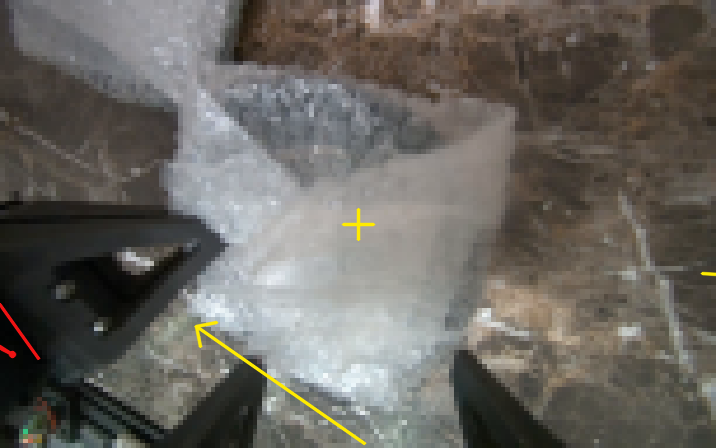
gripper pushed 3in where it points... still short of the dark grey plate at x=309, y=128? Nope
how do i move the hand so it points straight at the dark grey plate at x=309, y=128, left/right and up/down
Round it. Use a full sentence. Getting the TCP in line with the dark grey plate at x=309, y=128 takes 1in to the left and 3in up.
